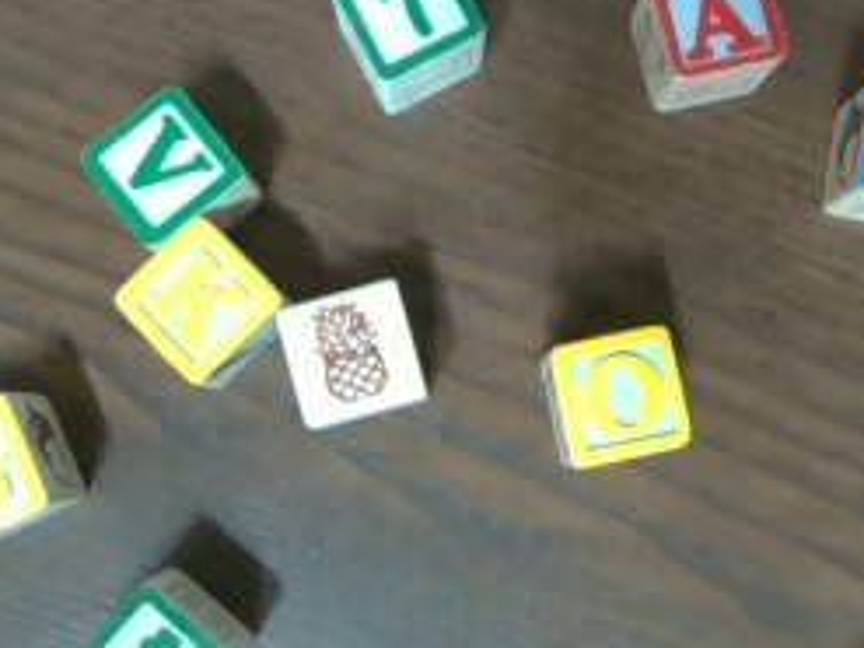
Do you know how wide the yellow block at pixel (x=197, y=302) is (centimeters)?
3.0 centimeters wide.
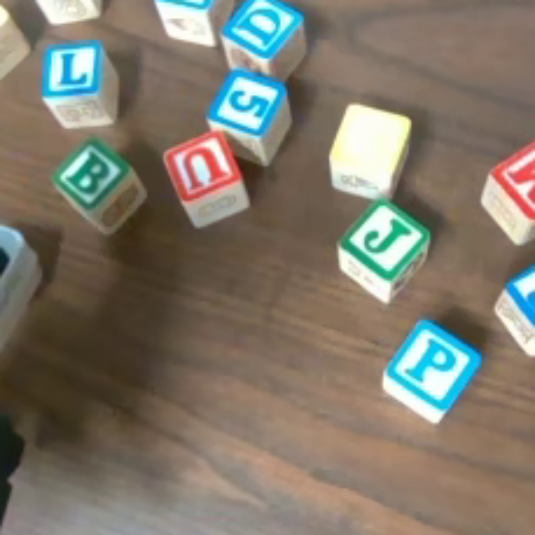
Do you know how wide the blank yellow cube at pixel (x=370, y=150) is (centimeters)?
3.3 centimeters wide.
